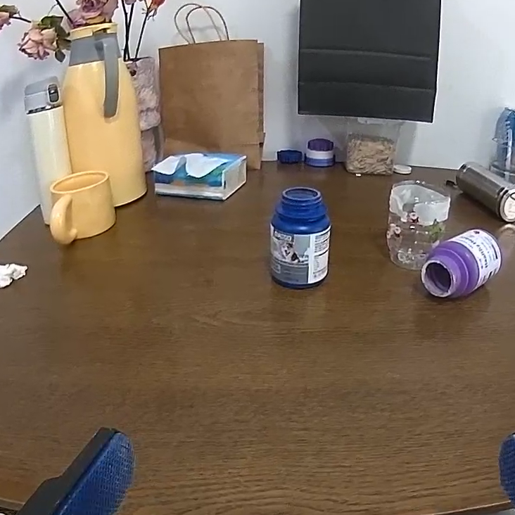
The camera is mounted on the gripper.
In this picture, how far from the camera is the blue bottle seen at <300, 221>? [inches] Reply in plain English.
It's 16.8 in away.

width of the purple bottle seen at <464, 260>? [inches] Reply in plain English.
Probably around 2.3 in.

The purple bottle seen at <464, 260> and the yellow mug: which is further from the camera? Reply in plain English.
the yellow mug

